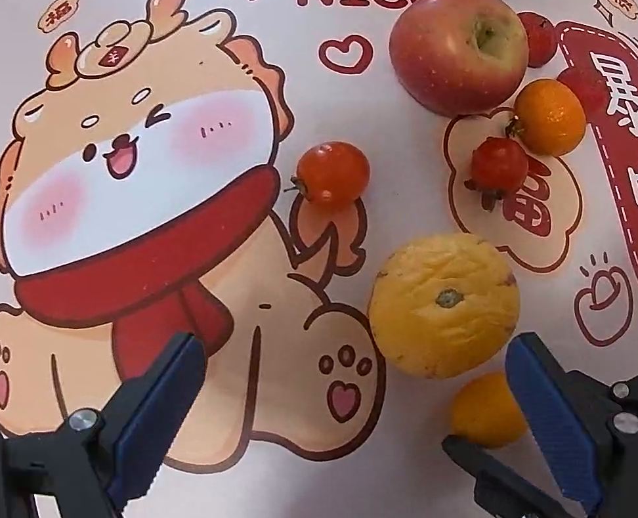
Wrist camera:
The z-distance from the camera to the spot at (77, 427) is 2.8 inches.
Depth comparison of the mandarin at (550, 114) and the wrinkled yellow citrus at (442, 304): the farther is the mandarin.
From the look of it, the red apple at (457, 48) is 5.4 inches from the camera.
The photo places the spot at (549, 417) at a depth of 3.1 inches.
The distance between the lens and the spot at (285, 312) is 6.3 inches.
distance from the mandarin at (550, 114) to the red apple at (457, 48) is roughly 2.2 inches
